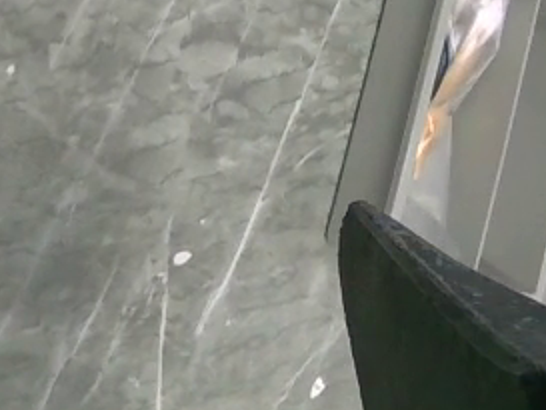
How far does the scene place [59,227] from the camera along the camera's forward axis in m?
0.247

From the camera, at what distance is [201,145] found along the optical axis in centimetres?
28.3

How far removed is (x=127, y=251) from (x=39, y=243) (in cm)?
3.5

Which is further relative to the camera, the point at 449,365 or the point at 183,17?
the point at 183,17

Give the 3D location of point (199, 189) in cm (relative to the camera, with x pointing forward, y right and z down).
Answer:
(28.6, -2.7, -0.6)

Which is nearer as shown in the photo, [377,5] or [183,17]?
[183,17]

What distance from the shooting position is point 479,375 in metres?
0.086

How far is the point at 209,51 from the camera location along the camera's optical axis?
0.277 m

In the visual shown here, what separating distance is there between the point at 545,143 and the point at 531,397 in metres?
0.385

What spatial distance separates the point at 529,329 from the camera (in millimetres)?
92

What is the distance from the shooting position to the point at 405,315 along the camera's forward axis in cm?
11.1

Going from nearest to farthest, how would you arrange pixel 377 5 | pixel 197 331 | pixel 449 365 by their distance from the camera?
pixel 449 365 → pixel 197 331 → pixel 377 5

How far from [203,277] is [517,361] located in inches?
8.73

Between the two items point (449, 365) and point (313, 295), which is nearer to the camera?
point (449, 365)

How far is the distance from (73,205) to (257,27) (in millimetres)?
99

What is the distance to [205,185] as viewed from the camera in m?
0.288

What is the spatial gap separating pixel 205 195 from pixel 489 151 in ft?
0.528

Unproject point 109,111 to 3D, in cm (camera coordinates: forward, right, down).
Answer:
(25.1, -5.4, -3.1)

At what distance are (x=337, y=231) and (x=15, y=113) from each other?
0.162 meters

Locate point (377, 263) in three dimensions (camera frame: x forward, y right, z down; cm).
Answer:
(12.5, 1.6, 0.9)

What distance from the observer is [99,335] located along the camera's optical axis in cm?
26.6

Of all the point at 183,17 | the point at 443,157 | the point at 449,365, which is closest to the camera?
the point at 449,365

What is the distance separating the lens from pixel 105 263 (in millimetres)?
263
